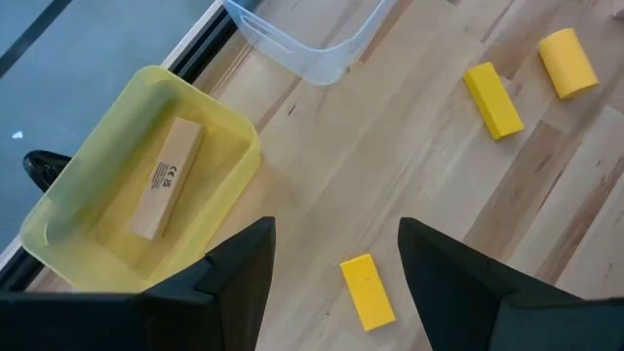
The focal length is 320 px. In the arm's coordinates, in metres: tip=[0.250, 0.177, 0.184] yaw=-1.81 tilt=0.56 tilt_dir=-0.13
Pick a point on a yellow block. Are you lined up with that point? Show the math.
Yellow block: pixel (358, 268)
Going straight down, the gripper lands at: (340, 241)
Offset right in the image ≈ 0.015 m
Offset up in the image ≈ -0.024 m
Image right, in the arm's axes = (cos(yaw), sin(yaw)) = (cos(-1.81), sin(-1.81)) = (-0.237, -0.972)
Image up, in the arm's axes = (-sin(yaw), cos(yaw)) = (0.972, -0.237)
Move = offset right × image right + offset up × image up = 0.015 × (-0.237, -0.972) + (-0.024) × (0.972, -0.237) = (-0.027, -0.009) m
Goal = tip + move = (0.250, 0.177) + (-0.027, -0.009) = (0.223, 0.168) m
Distance to move = √((-0.027)² + (-0.009)²) = 0.028 m
Lined up (within 0.02 m)? 0.028 ≥ 0.02, so no
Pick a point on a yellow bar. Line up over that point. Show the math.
Yellow bar: pixel (566, 61)
Going straight down, the gripper lands at: (340, 241)
Offset right in the image ≈ 0.217 m
Offset up in the image ≈ 0.166 m
Image right, in the arm's axes = (cos(yaw), sin(yaw)) = (cos(-1.81), sin(-1.81)) = (-0.237, -0.972)
Image up, in the arm's axes = (-sin(yaw), cos(yaw)) = (0.972, -0.237)
Move = offset right × image right + offset up × image up = 0.217 × (-0.237, -0.972) + 0.166 × (0.972, -0.237) = (0.110, -0.250) m
Goal = tip + move = (0.250, 0.177) + (0.110, -0.250) = (0.360, -0.073) m
Distance to move = √(0.110² + (-0.250)²) = 0.273 m
Lined up already (within 0.02 m)? 0.273 ≥ 0.02, so no
